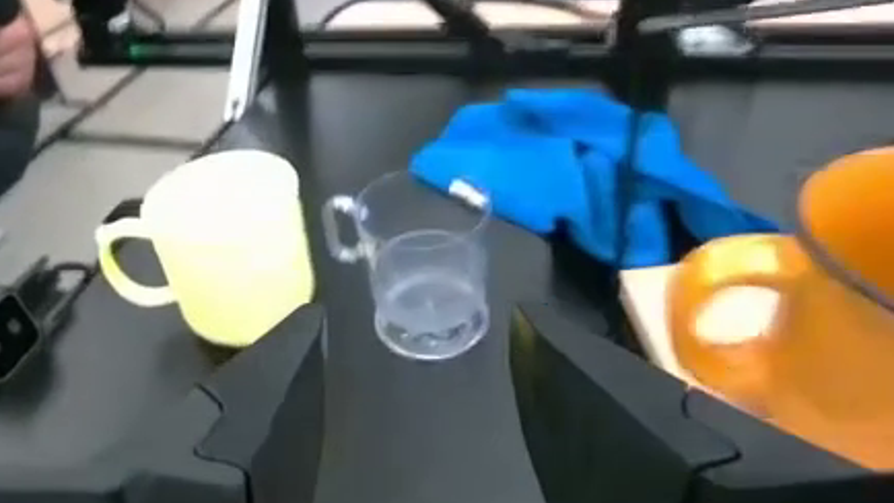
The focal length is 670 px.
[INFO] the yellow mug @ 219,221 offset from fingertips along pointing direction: 23 cm
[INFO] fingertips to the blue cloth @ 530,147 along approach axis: 40 cm
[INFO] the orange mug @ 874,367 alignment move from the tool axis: right: 15 cm; down: 6 cm
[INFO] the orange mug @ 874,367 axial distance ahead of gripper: 8 cm
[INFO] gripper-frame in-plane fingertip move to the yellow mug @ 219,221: left: 8 cm; down: 7 cm
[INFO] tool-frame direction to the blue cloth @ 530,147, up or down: down
